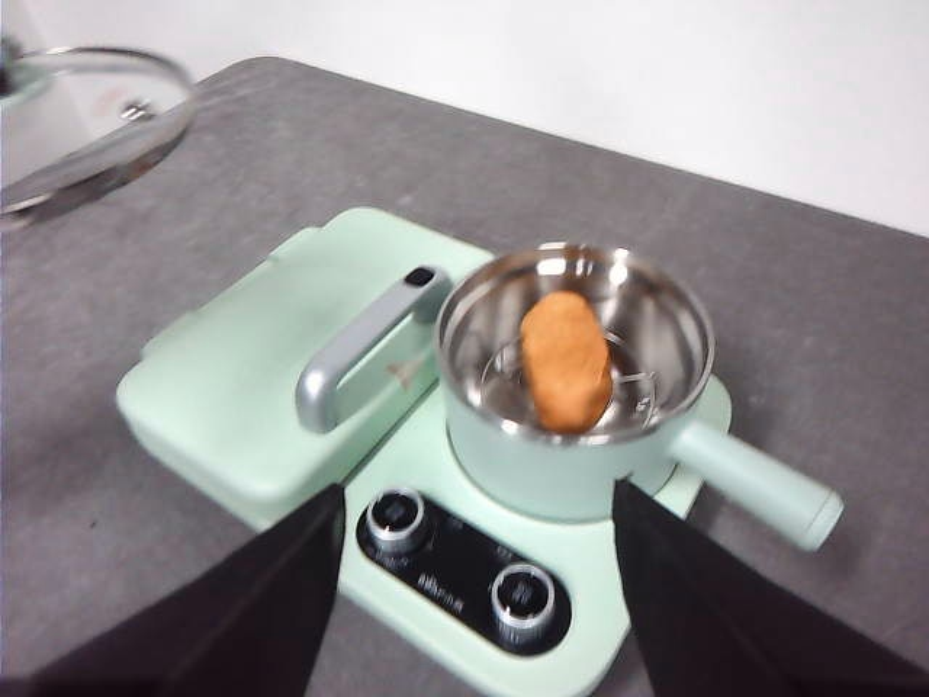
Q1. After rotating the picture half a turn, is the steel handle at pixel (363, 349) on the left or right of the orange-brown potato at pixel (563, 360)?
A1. Right.

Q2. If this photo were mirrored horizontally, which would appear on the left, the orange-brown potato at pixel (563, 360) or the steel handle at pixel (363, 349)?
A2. The orange-brown potato.

